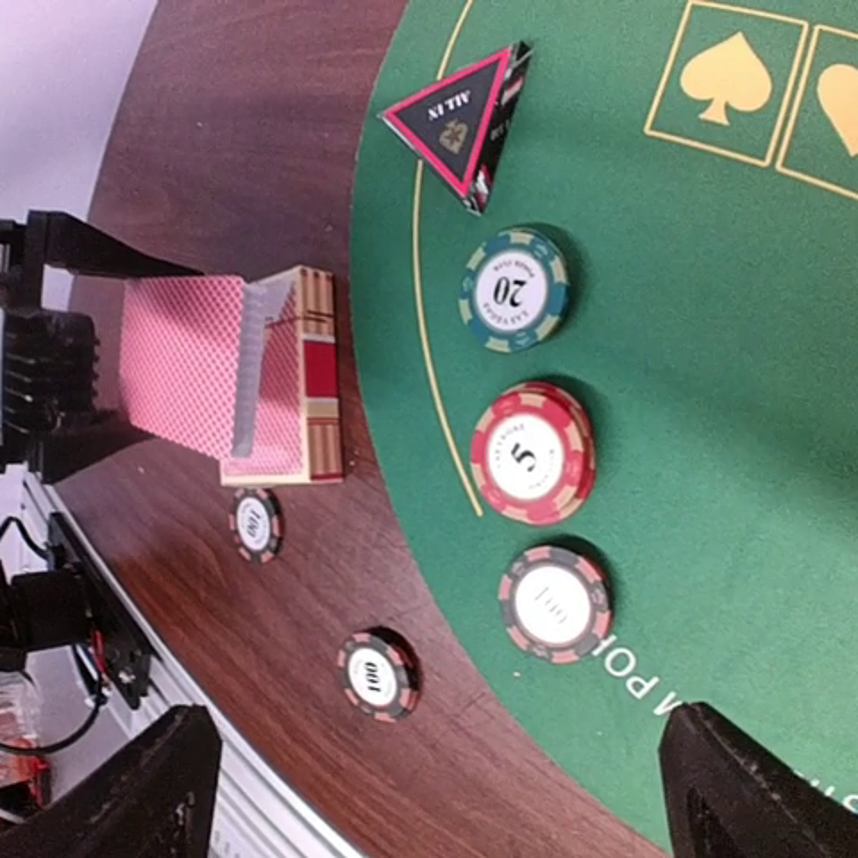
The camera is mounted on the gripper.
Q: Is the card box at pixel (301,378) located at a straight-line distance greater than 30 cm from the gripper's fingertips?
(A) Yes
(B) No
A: (B) No
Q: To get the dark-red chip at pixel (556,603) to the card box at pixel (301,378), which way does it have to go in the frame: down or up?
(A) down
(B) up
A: (B) up
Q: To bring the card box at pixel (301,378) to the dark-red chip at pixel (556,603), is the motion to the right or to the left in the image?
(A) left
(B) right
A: (B) right
